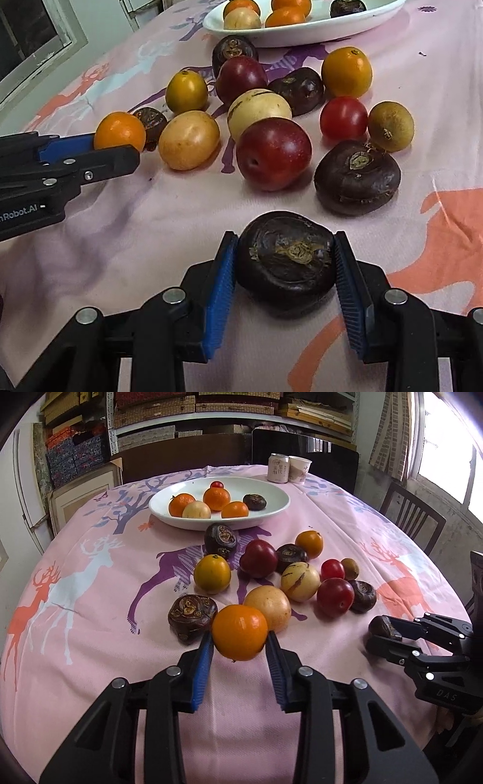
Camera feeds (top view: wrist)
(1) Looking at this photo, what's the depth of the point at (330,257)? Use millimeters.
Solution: About 106 mm from the camera.
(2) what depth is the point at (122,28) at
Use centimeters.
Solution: It's roughly 130.9 cm from the lens.
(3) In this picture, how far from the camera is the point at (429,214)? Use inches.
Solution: Its depth is about 4.8 in.
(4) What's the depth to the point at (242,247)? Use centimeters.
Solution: Somewhere near 11.1 cm.
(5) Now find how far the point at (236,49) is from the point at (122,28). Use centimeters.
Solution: ~143.1 cm
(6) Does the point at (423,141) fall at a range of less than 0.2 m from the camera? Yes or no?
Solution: yes
